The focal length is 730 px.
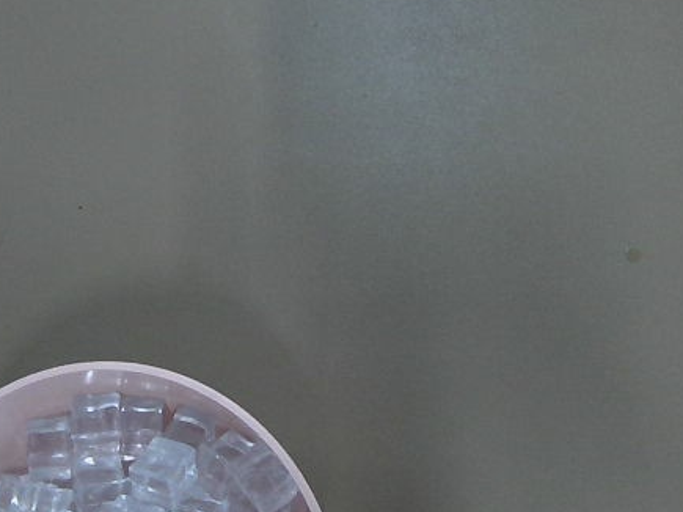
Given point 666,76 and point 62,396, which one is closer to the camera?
point 62,396

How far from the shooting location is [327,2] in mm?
427

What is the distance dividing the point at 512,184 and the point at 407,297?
3.25 inches

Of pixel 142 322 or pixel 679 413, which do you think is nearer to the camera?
pixel 679 413

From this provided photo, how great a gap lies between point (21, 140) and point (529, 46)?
0.301 meters

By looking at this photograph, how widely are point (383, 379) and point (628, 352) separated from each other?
12.3 cm

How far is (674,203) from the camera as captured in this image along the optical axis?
38.9cm

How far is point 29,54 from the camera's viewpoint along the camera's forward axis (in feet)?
1.433

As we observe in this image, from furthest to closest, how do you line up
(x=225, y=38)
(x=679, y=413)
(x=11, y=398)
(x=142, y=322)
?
(x=225, y=38) → (x=142, y=322) → (x=679, y=413) → (x=11, y=398)

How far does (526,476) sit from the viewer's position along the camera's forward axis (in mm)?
370

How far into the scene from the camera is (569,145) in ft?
1.309

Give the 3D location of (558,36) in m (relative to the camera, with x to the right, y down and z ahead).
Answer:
(0.118, -0.120, 0.411)

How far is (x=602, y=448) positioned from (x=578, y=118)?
0.563 ft

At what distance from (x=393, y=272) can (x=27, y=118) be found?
240mm

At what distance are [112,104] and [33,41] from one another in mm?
70

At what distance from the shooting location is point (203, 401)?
1.016 ft

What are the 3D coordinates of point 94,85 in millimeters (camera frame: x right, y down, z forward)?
(-149, -103, 429)

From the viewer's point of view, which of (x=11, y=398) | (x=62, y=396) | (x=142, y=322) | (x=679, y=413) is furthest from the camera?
(x=142, y=322)

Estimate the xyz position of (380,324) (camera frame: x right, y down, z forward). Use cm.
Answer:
(2.1, 3.6, 39.0)

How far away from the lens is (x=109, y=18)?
437mm

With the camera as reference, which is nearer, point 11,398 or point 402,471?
point 11,398

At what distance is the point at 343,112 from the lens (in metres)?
0.413

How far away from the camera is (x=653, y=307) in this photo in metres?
0.380
